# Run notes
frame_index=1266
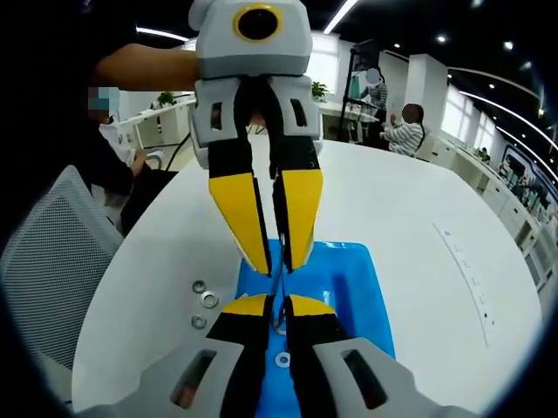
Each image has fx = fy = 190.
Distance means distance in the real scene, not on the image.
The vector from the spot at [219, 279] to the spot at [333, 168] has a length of 37.1 cm.
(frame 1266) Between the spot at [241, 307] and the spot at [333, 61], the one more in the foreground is the spot at [241, 307].
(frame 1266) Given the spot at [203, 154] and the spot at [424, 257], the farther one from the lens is the spot at [424, 257].
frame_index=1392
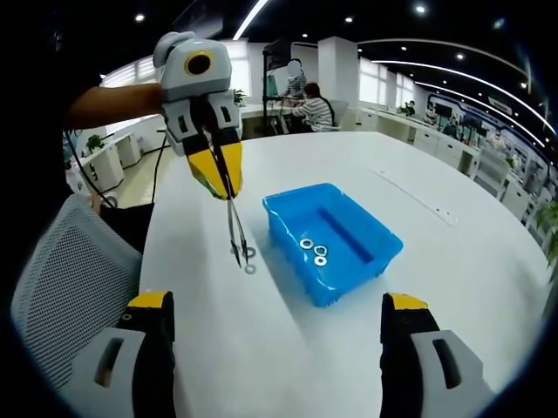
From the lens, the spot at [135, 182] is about 218.7 cm away.
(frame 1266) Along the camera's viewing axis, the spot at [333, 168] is 44.1 cm out.
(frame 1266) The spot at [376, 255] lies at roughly 23.1 cm from the camera.
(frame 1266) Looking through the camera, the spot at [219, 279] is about 19.2 cm away.
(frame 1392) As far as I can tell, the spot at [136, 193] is 191.0 cm from the camera.
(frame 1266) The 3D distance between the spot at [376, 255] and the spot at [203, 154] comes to 24.5 cm.
